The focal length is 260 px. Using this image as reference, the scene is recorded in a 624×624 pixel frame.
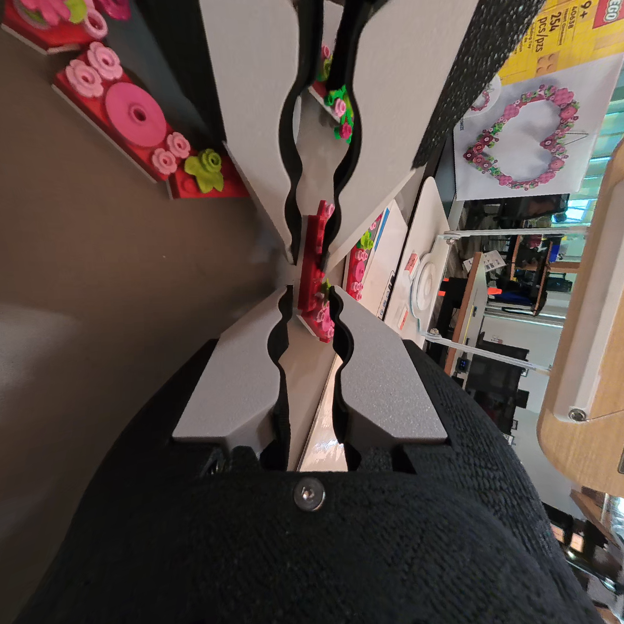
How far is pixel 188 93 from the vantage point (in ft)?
0.301

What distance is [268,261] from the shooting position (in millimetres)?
146

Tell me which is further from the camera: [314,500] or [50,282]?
[50,282]

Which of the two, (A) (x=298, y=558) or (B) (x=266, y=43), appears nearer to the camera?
(A) (x=298, y=558)

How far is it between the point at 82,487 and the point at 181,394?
2.68 inches

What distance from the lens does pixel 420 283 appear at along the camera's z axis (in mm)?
319

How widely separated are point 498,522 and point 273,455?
15.0cm

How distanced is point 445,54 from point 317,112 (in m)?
0.109

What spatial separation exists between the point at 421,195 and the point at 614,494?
34.4 cm

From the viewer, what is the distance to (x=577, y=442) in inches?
9.93

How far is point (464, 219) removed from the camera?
380.1 centimetres

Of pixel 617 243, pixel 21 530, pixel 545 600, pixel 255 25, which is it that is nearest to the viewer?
pixel 545 600

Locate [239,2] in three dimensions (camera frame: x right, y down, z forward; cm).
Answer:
(-1.7, -7.4, 6.2)

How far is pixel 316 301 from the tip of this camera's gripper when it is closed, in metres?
0.013

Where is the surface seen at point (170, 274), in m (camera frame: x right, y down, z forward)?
(-0.058, -0.016, 0.108)

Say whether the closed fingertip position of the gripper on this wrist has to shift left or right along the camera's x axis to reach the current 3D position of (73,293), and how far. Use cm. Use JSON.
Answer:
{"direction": "left", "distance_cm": 7.8}

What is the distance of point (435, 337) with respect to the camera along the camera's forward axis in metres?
0.362

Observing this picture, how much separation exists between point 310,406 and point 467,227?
180.60 inches

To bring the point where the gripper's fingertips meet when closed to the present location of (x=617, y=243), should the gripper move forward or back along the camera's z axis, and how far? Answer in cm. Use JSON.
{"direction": "forward", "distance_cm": 5.9}

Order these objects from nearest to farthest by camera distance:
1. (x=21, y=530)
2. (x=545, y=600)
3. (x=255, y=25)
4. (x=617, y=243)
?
1. (x=545, y=600)
2. (x=255, y=25)
3. (x=21, y=530)
4. (x=617, y=243)

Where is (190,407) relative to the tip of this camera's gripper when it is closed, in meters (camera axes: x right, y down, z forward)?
(-0.033, 0.040, -0.082)

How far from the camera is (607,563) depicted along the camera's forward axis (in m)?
0.919

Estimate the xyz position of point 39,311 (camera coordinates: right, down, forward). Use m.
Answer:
(-0.084, 0.000, 0.081)

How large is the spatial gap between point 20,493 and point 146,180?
0.113 metres

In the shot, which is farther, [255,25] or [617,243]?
[617,243]

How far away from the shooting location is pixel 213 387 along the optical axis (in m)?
0.077

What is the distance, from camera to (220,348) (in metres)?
0.092
